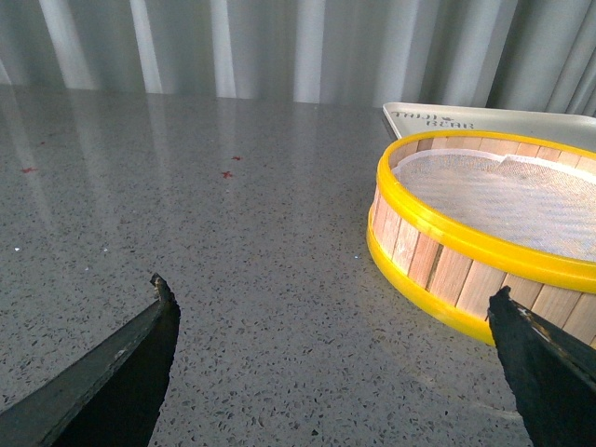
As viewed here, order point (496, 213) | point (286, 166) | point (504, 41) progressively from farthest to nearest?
point (504, 41)
point (286, 166)
point (496, 213)

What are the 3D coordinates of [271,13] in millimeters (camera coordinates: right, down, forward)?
(-46, -380, 649)

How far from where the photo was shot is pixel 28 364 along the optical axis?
199mm

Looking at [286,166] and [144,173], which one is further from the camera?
[286,166]

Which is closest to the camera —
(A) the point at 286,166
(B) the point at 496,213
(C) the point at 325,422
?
(C) the point at 325,422

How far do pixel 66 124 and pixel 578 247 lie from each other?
2.080 feet

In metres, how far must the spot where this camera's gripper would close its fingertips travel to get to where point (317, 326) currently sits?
0.14

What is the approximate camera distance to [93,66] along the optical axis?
70.3cm

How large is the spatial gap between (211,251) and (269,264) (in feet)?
0.16

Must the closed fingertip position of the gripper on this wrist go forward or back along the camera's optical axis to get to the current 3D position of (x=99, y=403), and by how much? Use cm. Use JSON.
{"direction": "back", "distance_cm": 3.6}

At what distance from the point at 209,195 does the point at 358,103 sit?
456 mm

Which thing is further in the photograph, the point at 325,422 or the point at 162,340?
the point at 325,422

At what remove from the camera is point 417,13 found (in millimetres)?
610

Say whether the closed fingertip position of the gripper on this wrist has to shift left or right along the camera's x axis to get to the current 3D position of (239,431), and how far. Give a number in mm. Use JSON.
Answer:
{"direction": "left", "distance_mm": 36}

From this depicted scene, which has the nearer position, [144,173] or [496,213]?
[496,213]

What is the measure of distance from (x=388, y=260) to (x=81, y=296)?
0.688ft

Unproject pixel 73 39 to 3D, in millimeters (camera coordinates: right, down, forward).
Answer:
(-409, -345, 669)

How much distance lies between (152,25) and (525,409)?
75.1 cm

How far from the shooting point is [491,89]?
0.72m

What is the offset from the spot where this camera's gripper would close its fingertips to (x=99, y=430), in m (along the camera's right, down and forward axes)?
(-0.045, 0.015, -0.035)

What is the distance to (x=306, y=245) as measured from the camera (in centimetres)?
30.4

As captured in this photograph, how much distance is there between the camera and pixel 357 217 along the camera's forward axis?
34.7 centimetres

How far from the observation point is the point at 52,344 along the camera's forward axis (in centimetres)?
21.0

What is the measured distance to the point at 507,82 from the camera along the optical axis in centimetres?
70.1

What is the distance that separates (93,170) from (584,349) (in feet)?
1.47

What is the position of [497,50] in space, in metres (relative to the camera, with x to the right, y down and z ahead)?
(0.355, -0.317, 0.653)

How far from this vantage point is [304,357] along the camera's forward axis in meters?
0.21
